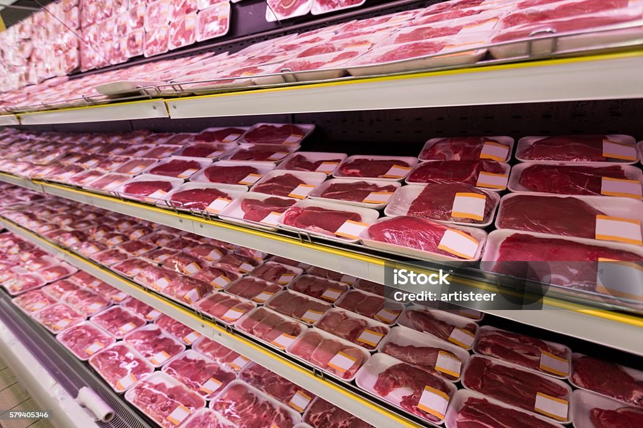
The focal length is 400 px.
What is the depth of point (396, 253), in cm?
65.6
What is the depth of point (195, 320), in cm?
105.4
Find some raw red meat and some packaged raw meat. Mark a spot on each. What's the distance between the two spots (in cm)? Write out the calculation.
Raw red meat: at (568, 179), depth ≈ 70.1 cm
Packaged raw meat: at (579, 149), depth ≈ 73.9 cm
Gap in the image plane ≈ 7.1 cm
Depth gap = 73.9 - 70.1 = 3.8 cm
Distance = √(gap in the image plane² + depth gap²) = √(7.1² + 3.8²) = 8.1 cm
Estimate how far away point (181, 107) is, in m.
0.803
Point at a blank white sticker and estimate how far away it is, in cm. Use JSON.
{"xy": [459, 243], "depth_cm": 62.3}
